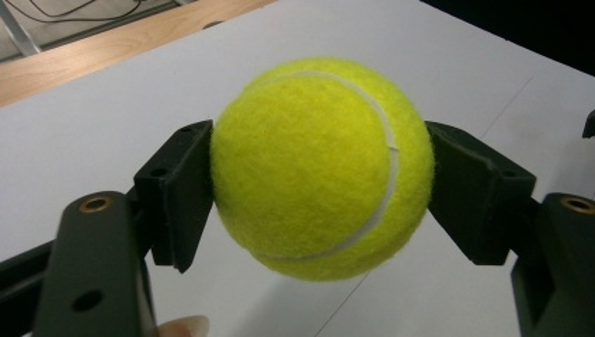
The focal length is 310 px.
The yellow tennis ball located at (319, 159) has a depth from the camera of 8 centimetres.
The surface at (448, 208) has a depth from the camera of 9 centimetres.
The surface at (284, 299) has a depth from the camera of 18 centimetres.
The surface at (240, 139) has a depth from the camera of 9 centimetres.
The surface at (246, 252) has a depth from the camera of 19 centimetres.
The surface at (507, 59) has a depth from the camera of 36 centimetres.
